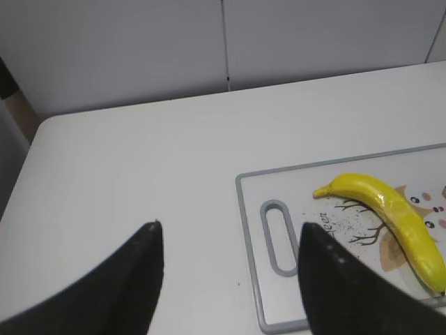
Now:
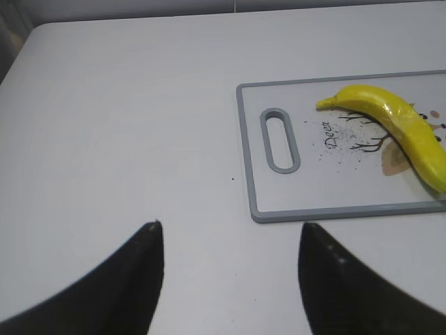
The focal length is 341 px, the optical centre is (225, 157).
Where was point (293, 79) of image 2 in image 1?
[288, 165]
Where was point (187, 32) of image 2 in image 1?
[185, 117]
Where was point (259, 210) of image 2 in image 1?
[267, 322]
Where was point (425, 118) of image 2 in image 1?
[417, 202]
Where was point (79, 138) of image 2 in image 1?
[91, 246]
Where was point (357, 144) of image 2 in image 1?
[355, 237]
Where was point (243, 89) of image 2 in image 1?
[242, 180]
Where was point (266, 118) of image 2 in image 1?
[266, 211]
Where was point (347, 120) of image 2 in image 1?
[343, 209]
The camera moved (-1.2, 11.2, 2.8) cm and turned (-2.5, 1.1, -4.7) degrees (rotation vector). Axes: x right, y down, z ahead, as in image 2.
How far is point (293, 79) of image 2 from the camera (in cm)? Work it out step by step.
Match in image 1: (288, 165)
Lens distortion: small
With the camera's turn undone = (288, 165) rotated by (2.5, -1.1, 4.7) degrees = (281, 155)
Parallax in y = 155 − 79 = 76 px
Pixels from centre = 155 − 157 = -2 px
Depth = (focal length × move down − pixels from centre × move ahead) / parallax = (341 × 11.2 − (-2) × 2.8) / 76 = (3819.2 − (-5.6)) / 76 = 3824.8 / 76 = 50.3 cm
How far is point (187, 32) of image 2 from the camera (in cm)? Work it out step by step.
Match in image 1: (185, 117)
Lens distortion: small
With the camera's turn undone = (185, 117) rotated by (2.5, -1.1, 4.7) degrees = (182, 98)
Parallax in y = 98 − 32 = 66 px
Pixels from centre = 98 − 157 = -59 px
Depth = (focal length × move down − pixels from centre × move ahead) / parallax = (341 × 11.2 − (-59) × 2.8) / 66 = (3819.2 − (-165.2)) / 66 = 3984.4 / 66 = 60.4 cm
